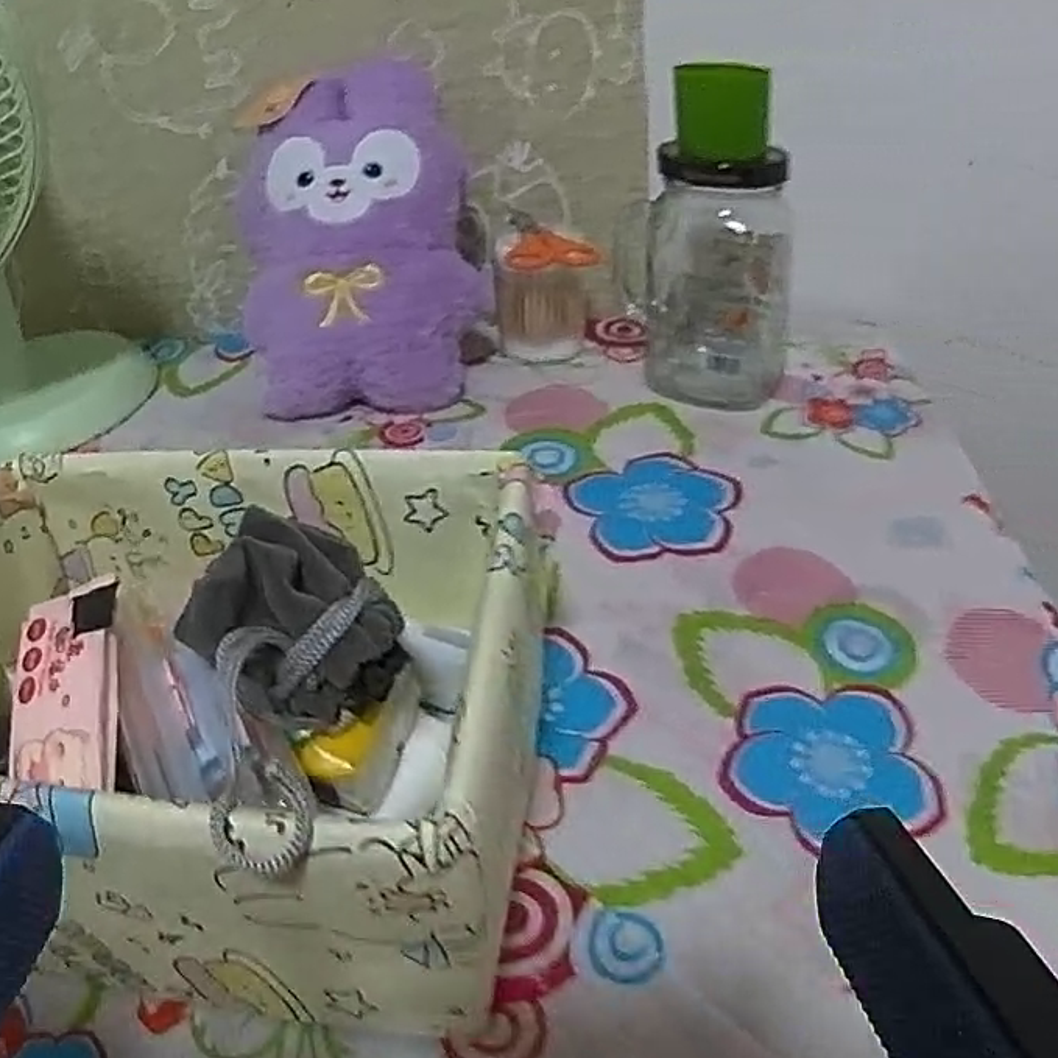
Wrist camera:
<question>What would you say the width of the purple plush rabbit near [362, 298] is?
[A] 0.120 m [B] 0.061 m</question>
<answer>[A]</answer>
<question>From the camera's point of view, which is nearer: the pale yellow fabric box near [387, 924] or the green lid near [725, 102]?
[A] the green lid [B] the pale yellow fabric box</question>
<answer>[B]</answer>
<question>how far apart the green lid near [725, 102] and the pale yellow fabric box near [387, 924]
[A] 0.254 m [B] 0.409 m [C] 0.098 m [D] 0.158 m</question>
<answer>[B]</answer>
